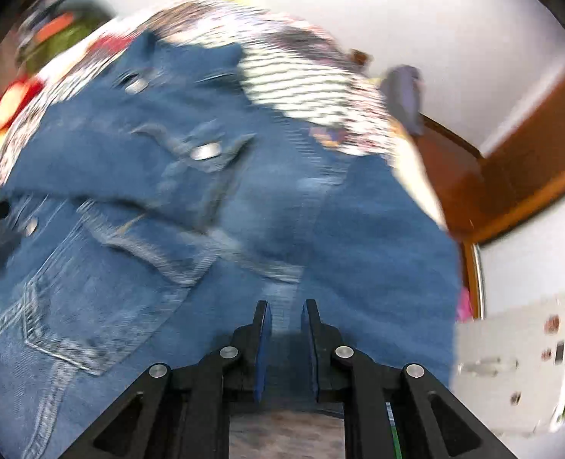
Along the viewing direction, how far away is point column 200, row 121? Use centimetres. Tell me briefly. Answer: About 22.6 centimeters from the camera.
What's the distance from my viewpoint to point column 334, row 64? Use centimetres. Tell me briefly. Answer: Close to 36.2 centimeters.
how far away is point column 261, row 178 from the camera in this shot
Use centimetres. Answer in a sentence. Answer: Its depth is about 20.7 centimeters.
